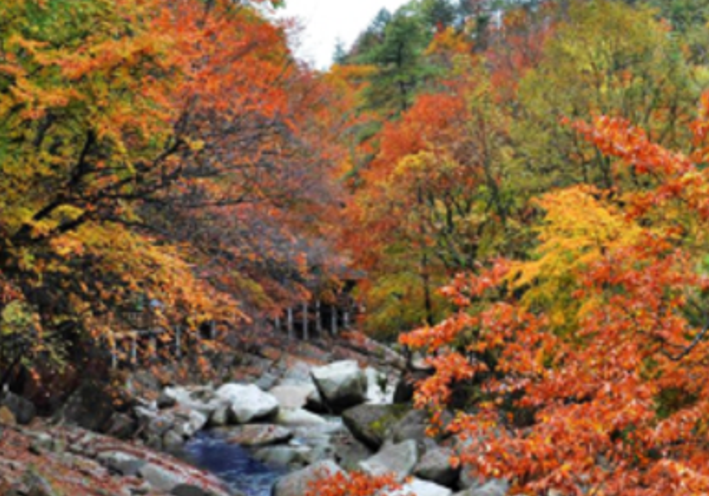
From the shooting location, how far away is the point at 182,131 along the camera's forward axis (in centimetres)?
1405

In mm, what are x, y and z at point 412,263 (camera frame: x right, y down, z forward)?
(1552, 430, 23503)

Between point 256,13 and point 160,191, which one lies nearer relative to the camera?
point 160,191

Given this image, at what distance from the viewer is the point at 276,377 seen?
35646 mm

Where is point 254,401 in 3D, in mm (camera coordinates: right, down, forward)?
(-3320, 5079, 28569)

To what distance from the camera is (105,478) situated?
700 inches

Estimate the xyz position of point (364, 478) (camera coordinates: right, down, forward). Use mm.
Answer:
(70, 1652, 6184)

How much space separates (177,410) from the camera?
28.0m

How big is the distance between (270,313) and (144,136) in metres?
10.6

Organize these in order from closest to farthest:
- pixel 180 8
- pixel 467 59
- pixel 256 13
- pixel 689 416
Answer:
pixel 689 416
pixel 180 8
pixel 256 13
pixel 467 59

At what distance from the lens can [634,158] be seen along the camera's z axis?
575cm

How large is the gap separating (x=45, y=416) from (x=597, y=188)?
14.2 m

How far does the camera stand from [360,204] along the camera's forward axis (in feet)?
77.4

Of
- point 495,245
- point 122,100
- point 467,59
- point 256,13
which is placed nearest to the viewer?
point 122,100

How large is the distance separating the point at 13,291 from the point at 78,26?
4.18 metres

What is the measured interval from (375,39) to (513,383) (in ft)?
159

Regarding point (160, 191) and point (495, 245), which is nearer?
point (160, 191)

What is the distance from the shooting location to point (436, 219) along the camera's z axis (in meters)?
22.6

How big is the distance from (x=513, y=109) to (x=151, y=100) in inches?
471

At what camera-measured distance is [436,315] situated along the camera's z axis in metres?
23.9

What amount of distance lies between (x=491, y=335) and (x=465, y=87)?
22.1m

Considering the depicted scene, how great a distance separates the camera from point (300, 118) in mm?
24024
